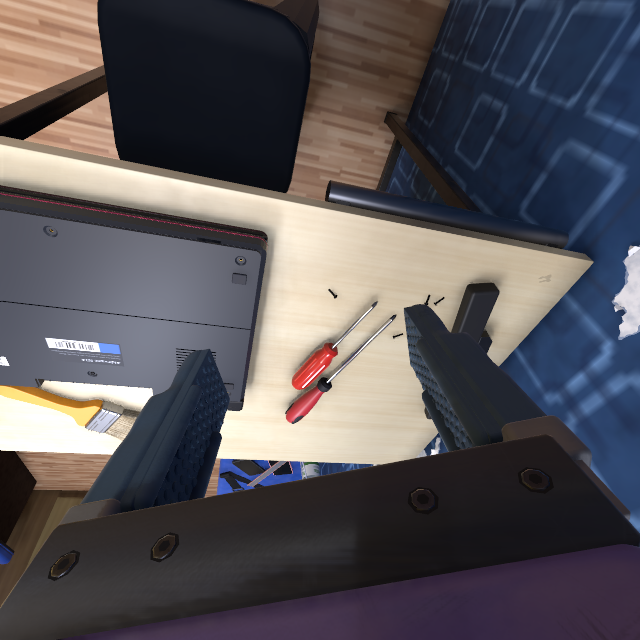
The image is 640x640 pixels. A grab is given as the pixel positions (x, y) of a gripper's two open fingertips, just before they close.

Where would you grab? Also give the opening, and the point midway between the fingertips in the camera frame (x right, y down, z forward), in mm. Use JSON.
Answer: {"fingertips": [[317, 337], [344, 348]], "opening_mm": 40, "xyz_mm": [14, 29, 431]}

